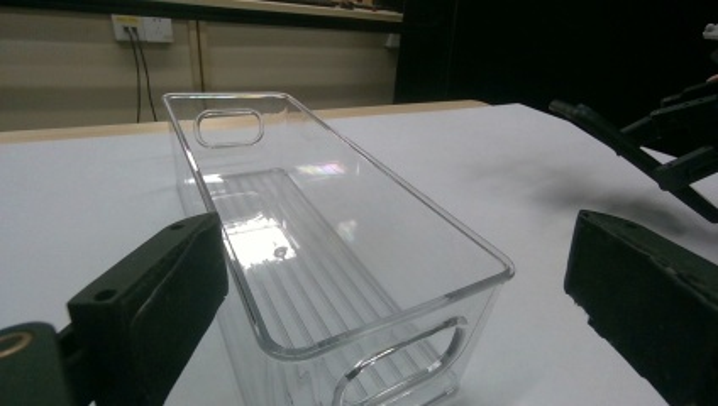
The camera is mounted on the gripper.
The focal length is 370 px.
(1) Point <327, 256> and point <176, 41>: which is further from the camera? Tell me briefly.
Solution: I think point <176, 41>.
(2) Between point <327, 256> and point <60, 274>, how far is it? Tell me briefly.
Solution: I'd say 15.8 cm.
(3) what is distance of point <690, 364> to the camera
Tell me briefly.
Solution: Point <690, 364> sits about 6.1 cm away.
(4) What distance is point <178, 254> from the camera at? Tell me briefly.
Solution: 7.2 cm, roughly.
